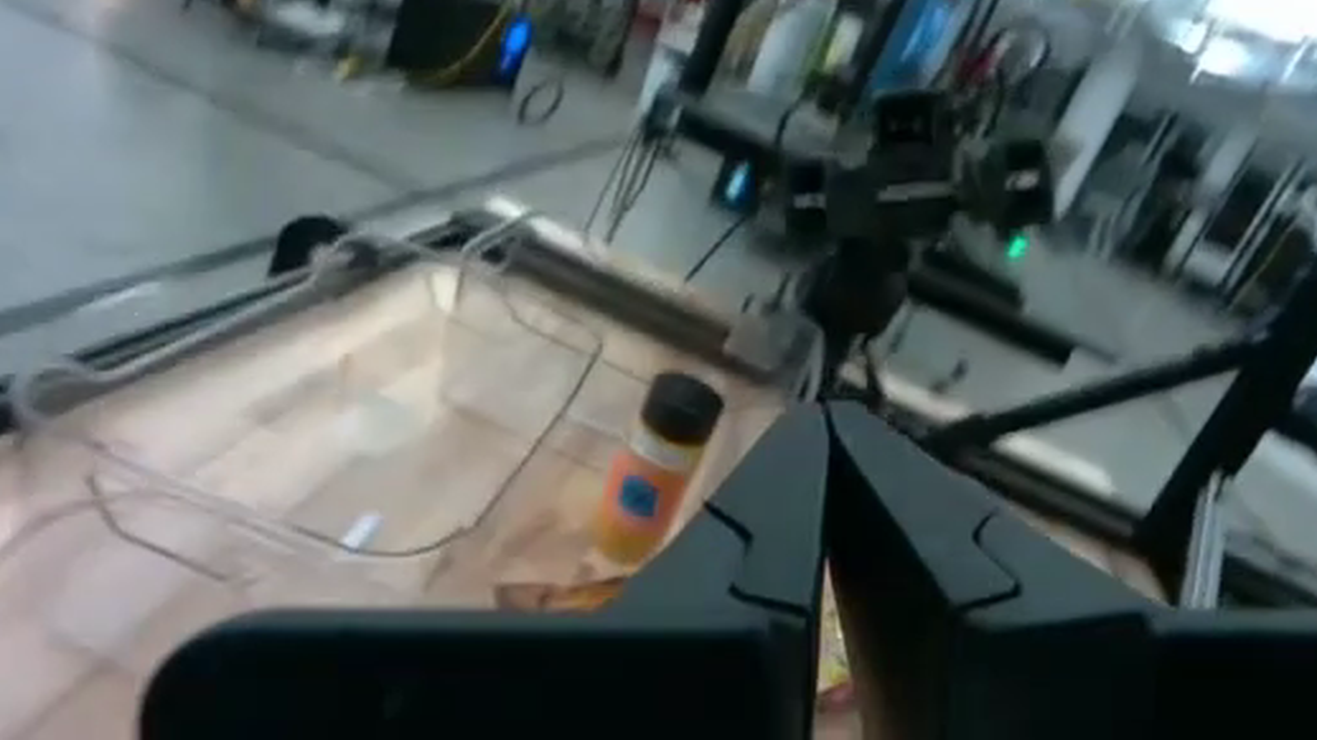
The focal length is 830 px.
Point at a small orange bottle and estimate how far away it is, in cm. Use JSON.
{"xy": [657, 461], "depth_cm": 46.3}
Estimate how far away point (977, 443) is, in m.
0.764
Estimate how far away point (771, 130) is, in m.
1.259
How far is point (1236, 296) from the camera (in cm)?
504.3
